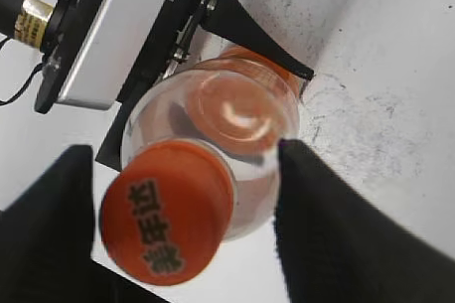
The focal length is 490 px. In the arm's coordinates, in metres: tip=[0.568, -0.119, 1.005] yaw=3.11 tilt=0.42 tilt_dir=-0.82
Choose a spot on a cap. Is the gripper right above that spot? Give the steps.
Cap: pixel (166, 209)
Going straight down, the gripper lands at: (185, 182)
Offset right in the image: about 0.003 m
Offset up in the image: about 0.003 m
Image right, in the arm's axes = (cos(yaw), sin(yaw)) = (cos(3.11), sin(3.11)) = (-1.000, 0.032)
Image up, in the arm's axes = (-sin(yaw), cos(yaw)) = (-0.032, -1.000)
Move = offset right * image right + offset up * image up = 0.003 * (-1.000, 0.032) + 0.003 * (-0.032, -1.000) = (-0.003, -0.003) m
New position = tip + move = (0.568, -0.119) + (-0.003, -0.003) = (0.565, -0.122) m
Distance to move = sqrt((-0.003)^2 + (-0.003)^2) = 0.004 m
Lined up (within 0.02 m)? 0.004 < 0.02, so yes
